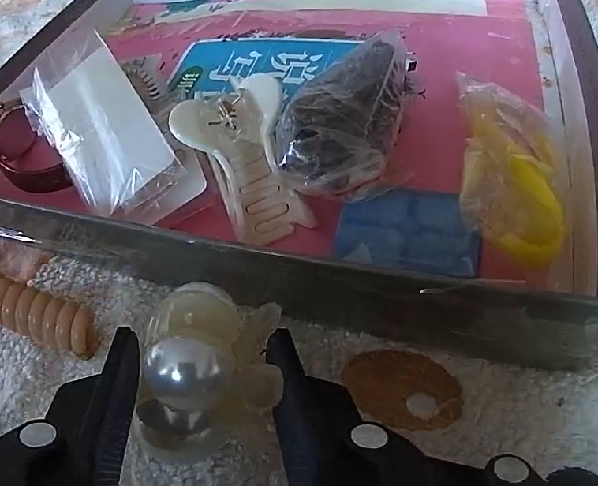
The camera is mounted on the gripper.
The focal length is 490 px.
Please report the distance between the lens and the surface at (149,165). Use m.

~0.161 m

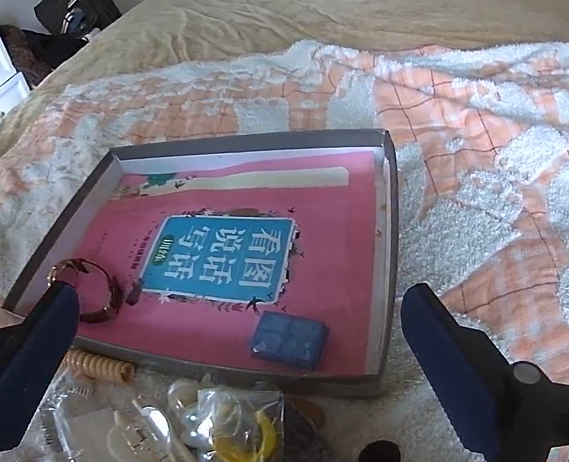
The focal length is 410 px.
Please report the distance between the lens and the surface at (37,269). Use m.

~0.320 m

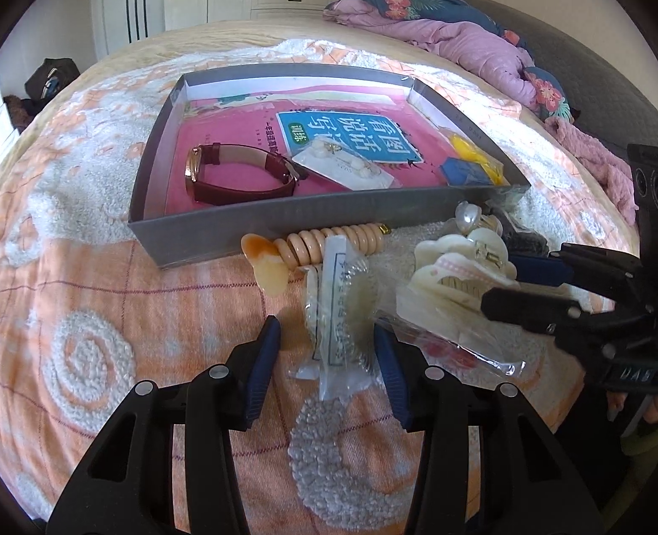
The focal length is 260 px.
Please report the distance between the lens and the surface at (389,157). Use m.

~0.207 m

